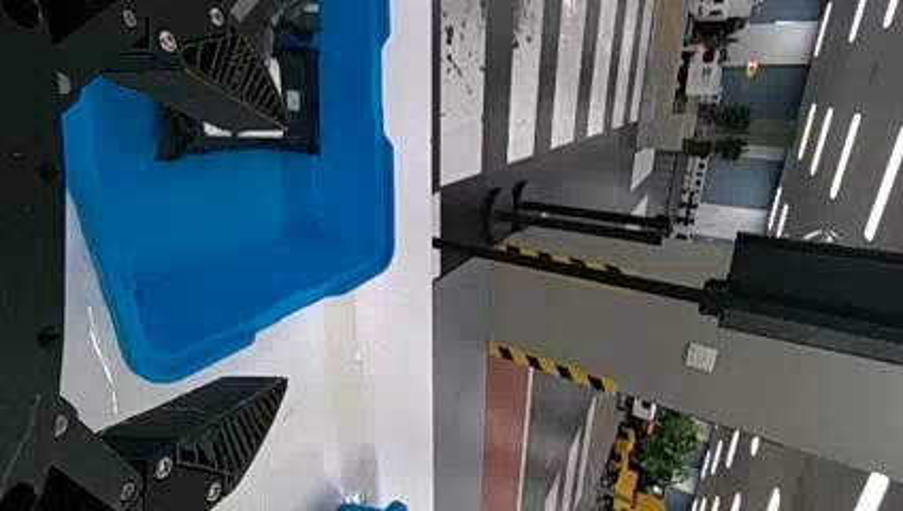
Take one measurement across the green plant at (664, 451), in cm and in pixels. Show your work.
Real span ≈ 89.7 cm
Edge pixels: (646, 451), (688, 451)
Span in pixels = 688 − 646 = 42 px
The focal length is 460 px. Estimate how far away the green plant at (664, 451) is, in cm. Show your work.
Distance = focal length × real span / span in pixels = 460 × 89.7 / 42 = 982.4 cm
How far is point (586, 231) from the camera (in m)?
2.398
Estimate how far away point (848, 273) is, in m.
1.327
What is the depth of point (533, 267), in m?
1.754
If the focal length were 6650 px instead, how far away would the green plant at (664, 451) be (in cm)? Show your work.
Distance = focal length × real span / span in pixels = 6650 × 89.7 / 42 = 14202.5 cm
